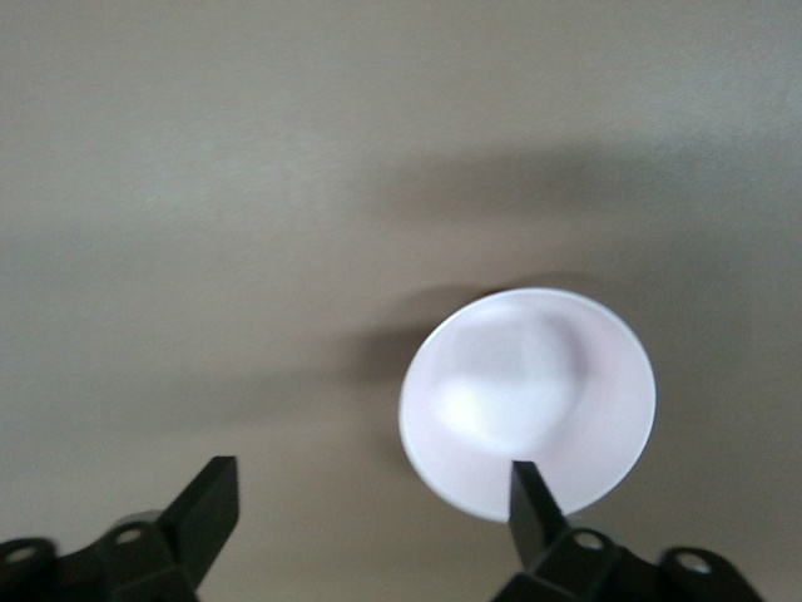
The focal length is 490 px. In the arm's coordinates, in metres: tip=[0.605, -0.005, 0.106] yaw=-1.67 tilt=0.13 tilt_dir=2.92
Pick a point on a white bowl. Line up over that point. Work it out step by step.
White bowl: at (535, 375)
Spot straight below the gripper: (388, 379)
Offset right in the picture ≈ 0.079 m
Offset up in the picture ≈ 0.003 m
Picture right, in the arm's axes = (cos(yaw), sin(yaw)) = (cos(-1.67), sin(-1.67)) = (-0.099, -0.995)
Picture up, in the arm's axes = (-sin(yaw), cos(yaw)) = (0.995, -0.099)
Move = offset right × picture right + offset up × picture up = 0.079 × (-0.099, -0.995) + 0.003 × (0.995, -0.099) = (-0.005, -0.079) m
Target = tip + move = (0.605, -0.005) + (-0.005, -0.079) = (0.600, -0.084) m
Length of the move = √((-0.005)² + (-0.079)²) = 0.079 m
Lined up already (within 0.02 m)? 0.079 ≥ 0.02, so no
